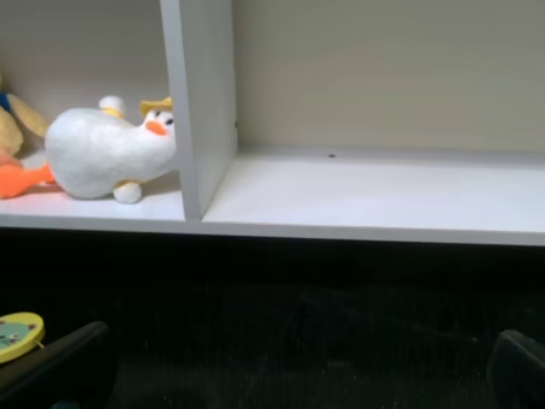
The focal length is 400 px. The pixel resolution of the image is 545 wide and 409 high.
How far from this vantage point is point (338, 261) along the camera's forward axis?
40.9 cm

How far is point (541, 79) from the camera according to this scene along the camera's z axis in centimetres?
41.4

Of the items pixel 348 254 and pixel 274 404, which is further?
pixel 348 254

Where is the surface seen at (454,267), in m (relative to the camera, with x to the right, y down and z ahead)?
(0.186, 0.065, 0.388)

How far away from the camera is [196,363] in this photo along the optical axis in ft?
0.990

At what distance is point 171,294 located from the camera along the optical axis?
14.77 inches

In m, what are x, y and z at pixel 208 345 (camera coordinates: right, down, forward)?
(-0.050, 0.113, 0.317)

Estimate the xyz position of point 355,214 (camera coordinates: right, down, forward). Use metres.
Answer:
(0.070, 0.009, 0.324)

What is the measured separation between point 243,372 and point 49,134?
0.800ft

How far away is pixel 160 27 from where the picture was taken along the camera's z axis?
42.1 cm

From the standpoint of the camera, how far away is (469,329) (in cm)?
31.7

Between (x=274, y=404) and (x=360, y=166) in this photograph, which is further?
(x=360, y=166)

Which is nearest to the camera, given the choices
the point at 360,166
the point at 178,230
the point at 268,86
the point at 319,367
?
the point at 319,367

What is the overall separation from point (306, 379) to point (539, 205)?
0.832 ft

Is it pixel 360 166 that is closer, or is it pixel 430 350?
pixel 430 350

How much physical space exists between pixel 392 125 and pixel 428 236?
7.64 inches

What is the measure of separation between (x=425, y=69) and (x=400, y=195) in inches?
6.53

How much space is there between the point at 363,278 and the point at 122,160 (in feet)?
0.800

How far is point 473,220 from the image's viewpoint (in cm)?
31.0

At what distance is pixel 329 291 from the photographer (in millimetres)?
368

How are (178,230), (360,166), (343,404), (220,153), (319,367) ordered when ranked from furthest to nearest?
1. (360,166)
2. (220,153)
3. (178,230)
4. (319,367)
5. (343,404)

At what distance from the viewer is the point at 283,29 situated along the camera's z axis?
426 mm

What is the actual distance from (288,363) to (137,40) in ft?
1.163
